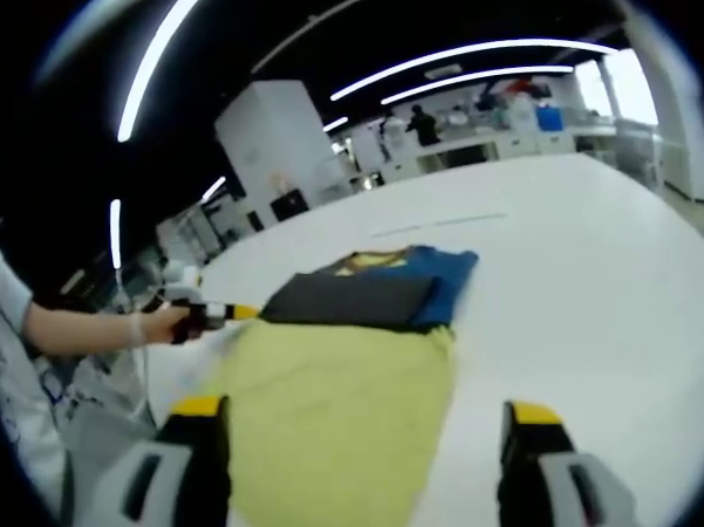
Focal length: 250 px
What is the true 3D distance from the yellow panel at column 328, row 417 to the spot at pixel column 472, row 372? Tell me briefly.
Somewhere around 13.4 cm.
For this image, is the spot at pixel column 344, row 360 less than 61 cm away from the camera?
yes
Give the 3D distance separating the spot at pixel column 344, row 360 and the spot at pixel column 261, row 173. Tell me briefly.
I'd say 314.3 cm.
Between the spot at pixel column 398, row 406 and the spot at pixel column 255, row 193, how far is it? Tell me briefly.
Just about 336.2 cm.
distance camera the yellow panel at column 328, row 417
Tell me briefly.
That's 19.1 cm.
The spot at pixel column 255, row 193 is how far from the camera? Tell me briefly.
306.4 cm.
